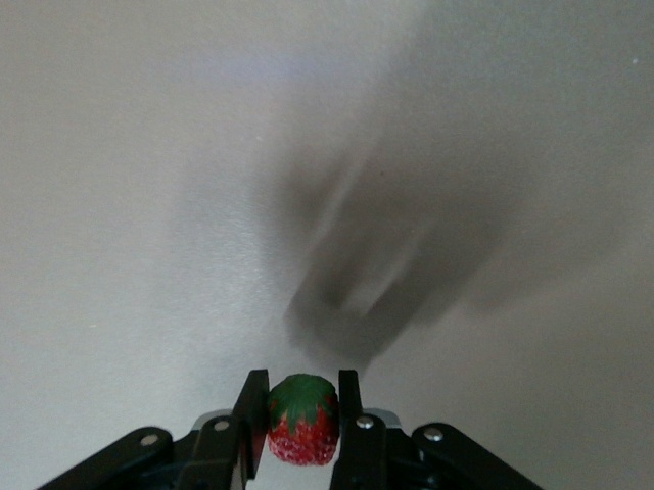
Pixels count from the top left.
The point at (180, 235) and the point at (310, 405): distance in mm? Roughly is fine. 88mm
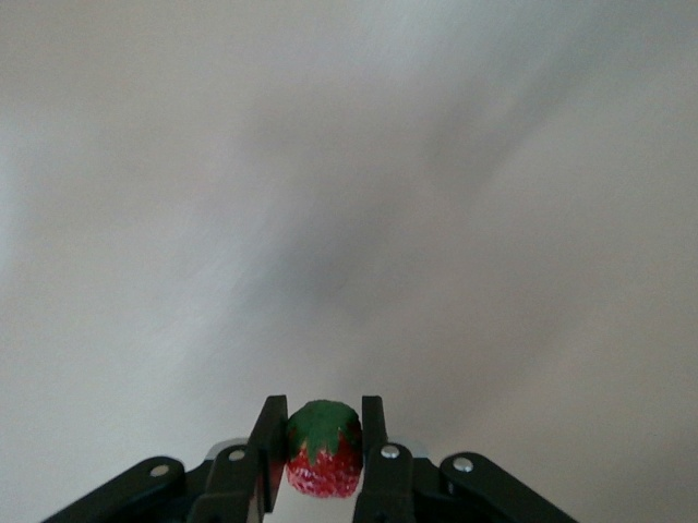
The point at (56, 298) and the point at (478, 43): distance in mm? Roughly is fine. 360mm
